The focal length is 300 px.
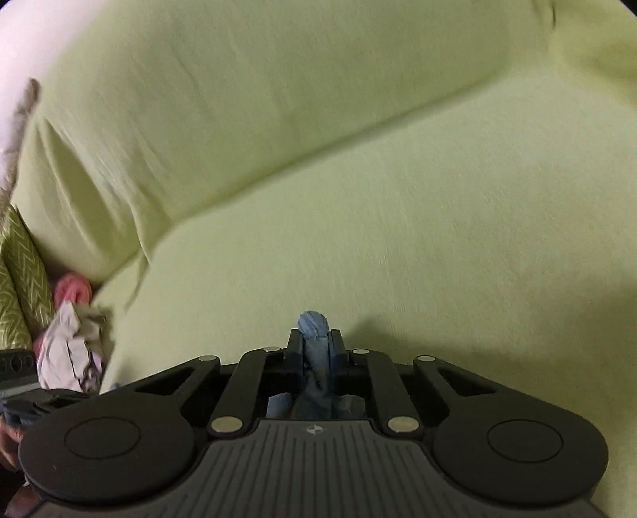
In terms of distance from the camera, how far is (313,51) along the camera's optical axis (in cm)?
26.8

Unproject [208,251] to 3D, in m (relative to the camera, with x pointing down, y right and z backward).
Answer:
(-0.031, -0.154, -0.394)

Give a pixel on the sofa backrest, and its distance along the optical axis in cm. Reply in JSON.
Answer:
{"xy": [239, 100], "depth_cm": 31.3}

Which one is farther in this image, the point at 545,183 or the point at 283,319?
the point at 283,319

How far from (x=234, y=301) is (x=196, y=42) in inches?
12.51

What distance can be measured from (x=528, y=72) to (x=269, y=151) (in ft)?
1.244

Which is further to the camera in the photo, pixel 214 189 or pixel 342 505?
pixel 214 189

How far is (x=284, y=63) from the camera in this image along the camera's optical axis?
11.00 inches

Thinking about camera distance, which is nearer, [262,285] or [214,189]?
[262,285]

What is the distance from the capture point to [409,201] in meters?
0.243

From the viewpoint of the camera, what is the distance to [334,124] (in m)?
0.339

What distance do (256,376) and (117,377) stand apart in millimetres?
443

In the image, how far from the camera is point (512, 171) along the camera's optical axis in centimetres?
19.7

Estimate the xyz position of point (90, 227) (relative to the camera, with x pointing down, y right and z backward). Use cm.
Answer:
(-10.3, -51.4, -51.5)

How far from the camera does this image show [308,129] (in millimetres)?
343

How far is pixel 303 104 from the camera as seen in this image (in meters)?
0.318

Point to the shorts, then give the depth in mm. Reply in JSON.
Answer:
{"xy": [313, 324], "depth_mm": 125}

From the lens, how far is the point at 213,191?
1.360 ft

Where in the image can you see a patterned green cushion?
(20, 271)

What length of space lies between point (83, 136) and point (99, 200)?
0.164m
